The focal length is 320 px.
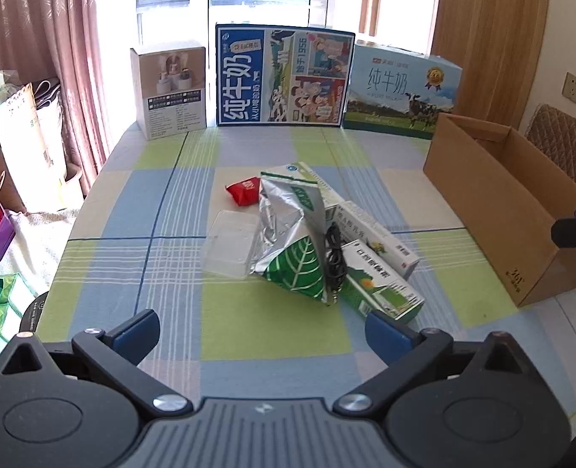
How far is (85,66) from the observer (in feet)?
3.687

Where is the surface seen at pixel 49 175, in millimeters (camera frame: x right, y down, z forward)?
(-1026, -257, 1070)

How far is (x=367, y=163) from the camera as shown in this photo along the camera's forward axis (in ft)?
1.887

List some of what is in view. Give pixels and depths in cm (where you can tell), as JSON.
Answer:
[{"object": "cardboard box", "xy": [477, 203], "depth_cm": 42.8}, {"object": "red packet", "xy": [244, 191], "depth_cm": 43.6}, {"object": "long white box", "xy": [375, 231], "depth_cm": 37.2}, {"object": "chair", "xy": [566, 148]}, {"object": "clear plastic tray", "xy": [229, 246]}, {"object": "black cable", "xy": [335, 258]}]

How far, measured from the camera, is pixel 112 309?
0.295 meters

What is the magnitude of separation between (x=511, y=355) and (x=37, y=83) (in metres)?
1.625

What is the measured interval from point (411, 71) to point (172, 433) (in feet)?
2.411

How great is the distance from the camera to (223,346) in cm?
28.4

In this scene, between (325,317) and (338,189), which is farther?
(338,189)

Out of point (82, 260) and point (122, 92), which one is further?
point (122, 92)

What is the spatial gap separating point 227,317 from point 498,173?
0.405m

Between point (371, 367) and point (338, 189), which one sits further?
point (338, 189)

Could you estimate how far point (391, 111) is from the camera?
0.660 metres

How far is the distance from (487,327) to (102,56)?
1.683m

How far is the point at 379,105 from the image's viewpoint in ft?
2.135

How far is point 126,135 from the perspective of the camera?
0.586m

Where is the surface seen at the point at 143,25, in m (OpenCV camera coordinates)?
(-1.195, -1.799, 2.067)

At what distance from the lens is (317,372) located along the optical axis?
0.274 m
